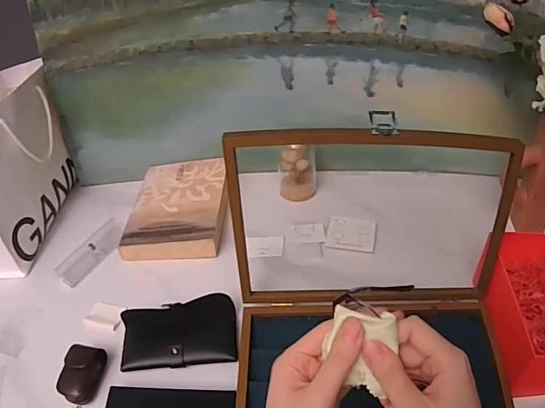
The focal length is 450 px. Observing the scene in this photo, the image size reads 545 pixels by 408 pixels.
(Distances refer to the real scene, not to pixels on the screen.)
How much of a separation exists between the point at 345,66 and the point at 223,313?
492 millimetres

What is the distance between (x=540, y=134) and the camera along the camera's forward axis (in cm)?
65.4

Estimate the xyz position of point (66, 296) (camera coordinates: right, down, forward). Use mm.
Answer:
(-353, 144, 690)

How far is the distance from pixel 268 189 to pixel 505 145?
495 millimetres

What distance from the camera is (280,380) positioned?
30.8 cm

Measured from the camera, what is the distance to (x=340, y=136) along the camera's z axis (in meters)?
0.487

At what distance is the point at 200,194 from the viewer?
81.6 centimetres

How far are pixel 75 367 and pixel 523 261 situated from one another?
2.263ft

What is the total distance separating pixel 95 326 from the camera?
630 millimetres

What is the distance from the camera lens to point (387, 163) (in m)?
0.909

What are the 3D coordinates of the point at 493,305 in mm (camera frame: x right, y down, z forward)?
(310, 129, 554)

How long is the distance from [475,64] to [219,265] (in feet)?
1.981

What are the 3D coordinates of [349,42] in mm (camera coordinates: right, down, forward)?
(136, -299, 764)

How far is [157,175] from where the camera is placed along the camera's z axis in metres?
0.886

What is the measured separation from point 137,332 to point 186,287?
0.108 metres

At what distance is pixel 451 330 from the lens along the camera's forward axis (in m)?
0.590

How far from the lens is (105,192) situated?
888 mm
